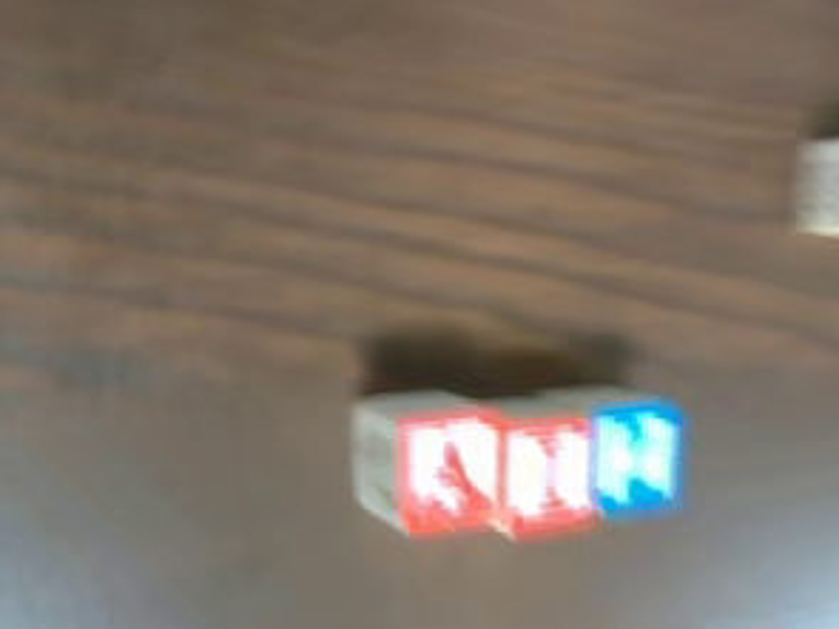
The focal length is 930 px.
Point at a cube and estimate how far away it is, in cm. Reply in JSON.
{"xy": [428, 436], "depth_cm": 23.7}
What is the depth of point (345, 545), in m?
0.266
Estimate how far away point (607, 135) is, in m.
0.286
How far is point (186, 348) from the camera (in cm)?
23.8
